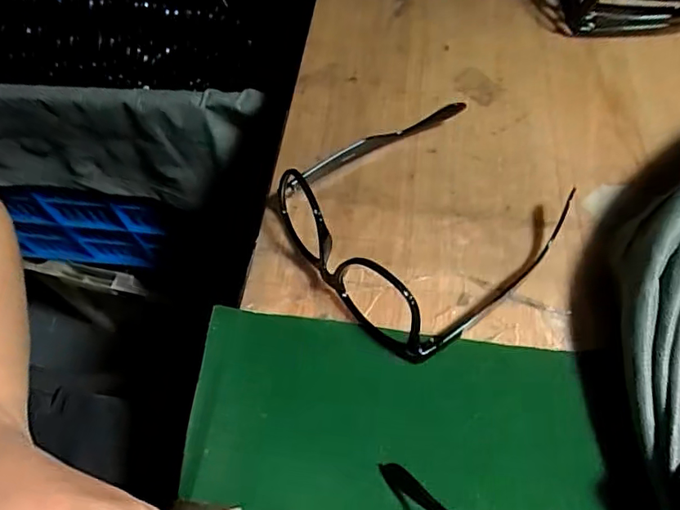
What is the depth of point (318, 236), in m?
0.316
